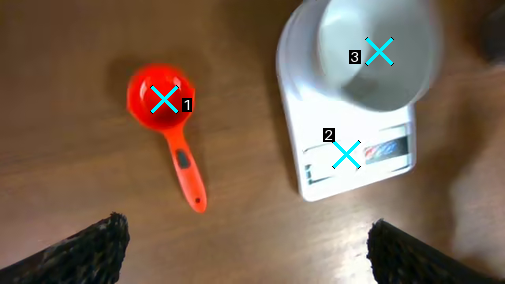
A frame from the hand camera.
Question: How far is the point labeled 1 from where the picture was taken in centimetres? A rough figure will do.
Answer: 26 cm

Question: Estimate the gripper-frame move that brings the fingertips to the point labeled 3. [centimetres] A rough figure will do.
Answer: Right by 14 cm; up by 4 cm; forward by 22 cm

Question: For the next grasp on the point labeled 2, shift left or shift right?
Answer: Right

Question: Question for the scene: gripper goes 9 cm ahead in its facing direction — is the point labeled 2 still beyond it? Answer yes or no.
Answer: Yes

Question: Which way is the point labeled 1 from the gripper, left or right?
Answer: Left

